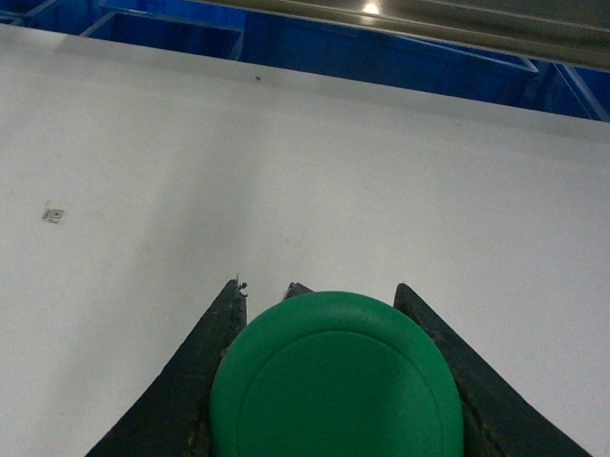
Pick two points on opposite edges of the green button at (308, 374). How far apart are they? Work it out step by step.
True span ≈ 3.6 cm
Endpoints: (215, 374), (452, 374)
Span in the image = 452 - 215 = 237 px
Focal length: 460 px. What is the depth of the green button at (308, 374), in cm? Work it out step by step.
Distance = focal length * true span / span in the image = 460 * 3.6 / 237 = 7.0 cm
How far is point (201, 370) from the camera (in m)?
0.070
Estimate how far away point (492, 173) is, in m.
0.410
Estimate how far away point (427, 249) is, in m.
0.345
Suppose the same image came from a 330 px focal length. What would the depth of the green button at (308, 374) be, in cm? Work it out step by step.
Distance = focal length * true span / span in the image = 330 * 3.6 / 237 = 5.0 cm
